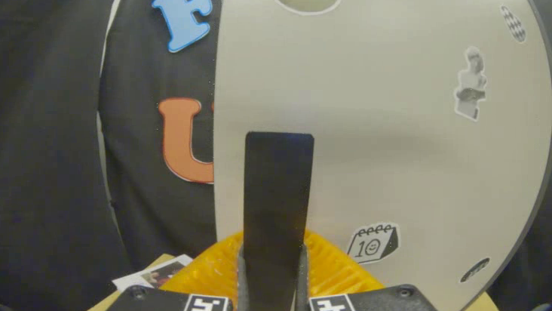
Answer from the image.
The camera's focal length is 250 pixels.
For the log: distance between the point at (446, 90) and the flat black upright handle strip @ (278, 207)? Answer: 154mm
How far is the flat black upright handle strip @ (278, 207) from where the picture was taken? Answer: 121mm
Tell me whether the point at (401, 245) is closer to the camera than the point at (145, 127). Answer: Yes
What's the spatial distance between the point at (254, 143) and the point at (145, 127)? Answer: 893mm
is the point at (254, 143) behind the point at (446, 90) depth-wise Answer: No
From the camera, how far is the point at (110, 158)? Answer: 903mm
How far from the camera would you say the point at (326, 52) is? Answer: 142mm
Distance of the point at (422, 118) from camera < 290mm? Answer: Yes
